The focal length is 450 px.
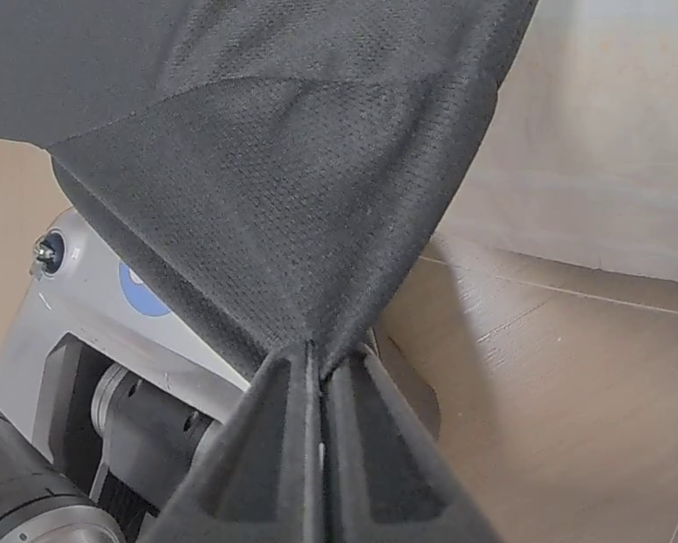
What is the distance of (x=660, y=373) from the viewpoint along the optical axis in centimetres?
43.7

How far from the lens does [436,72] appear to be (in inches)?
4.57

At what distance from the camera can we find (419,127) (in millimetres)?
115

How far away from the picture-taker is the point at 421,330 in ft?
1.764

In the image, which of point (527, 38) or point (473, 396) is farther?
point (473, 396)

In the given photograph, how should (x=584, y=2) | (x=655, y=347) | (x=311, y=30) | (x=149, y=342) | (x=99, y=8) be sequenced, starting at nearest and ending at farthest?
(x=584, y=2), (x=311, y=30), (x=99, y=8), (x=149, y=342), (x=655, y=347)

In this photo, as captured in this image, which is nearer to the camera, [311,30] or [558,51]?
[558,51]

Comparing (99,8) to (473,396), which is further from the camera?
(473,396)

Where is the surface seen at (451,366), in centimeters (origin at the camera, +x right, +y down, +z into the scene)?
(12.5, 10.9, 52.4)

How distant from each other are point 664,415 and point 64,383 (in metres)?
0.626

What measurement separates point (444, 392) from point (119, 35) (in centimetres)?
47.9

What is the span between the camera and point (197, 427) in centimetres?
42.7

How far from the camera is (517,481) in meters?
0.489

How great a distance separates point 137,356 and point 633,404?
0.483 meters

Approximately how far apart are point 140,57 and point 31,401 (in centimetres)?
45.8

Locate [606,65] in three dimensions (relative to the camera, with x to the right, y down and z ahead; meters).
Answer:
(0.078, -0.052, 0.108)

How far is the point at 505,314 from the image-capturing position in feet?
1.654

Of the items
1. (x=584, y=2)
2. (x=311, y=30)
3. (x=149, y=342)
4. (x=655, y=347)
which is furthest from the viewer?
(x=655, y=347)

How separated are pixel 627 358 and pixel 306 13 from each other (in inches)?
18.94

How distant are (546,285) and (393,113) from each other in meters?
0.433

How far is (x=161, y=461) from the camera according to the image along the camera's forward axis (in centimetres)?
44.1

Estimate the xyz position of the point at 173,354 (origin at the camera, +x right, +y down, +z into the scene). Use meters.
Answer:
(-0.131, 0.072, 0.365)

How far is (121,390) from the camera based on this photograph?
0.462 m
